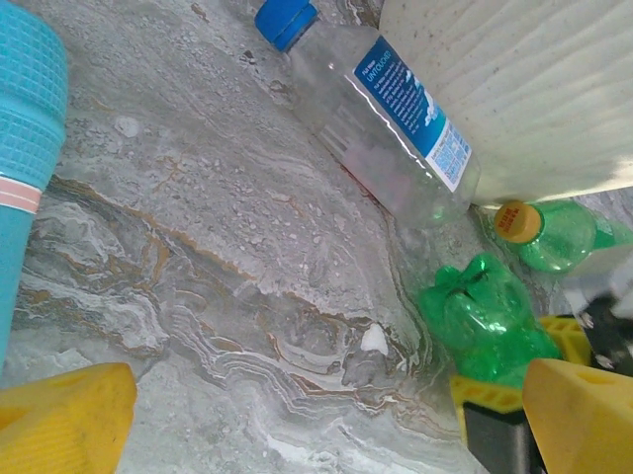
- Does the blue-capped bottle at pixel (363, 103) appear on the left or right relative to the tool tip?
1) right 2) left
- 1
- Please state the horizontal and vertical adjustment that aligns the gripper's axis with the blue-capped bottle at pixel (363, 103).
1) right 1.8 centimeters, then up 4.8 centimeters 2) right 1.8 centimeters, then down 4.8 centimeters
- 1
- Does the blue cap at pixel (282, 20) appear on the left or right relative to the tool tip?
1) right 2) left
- 2
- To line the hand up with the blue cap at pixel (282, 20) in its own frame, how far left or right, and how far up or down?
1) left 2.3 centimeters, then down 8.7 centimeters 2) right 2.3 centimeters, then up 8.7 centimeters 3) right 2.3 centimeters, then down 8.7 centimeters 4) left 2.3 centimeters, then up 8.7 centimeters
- 4
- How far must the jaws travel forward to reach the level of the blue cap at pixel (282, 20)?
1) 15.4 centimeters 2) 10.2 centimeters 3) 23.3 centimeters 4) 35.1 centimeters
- 1
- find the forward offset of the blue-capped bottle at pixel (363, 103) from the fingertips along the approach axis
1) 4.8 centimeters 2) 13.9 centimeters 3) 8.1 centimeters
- 2
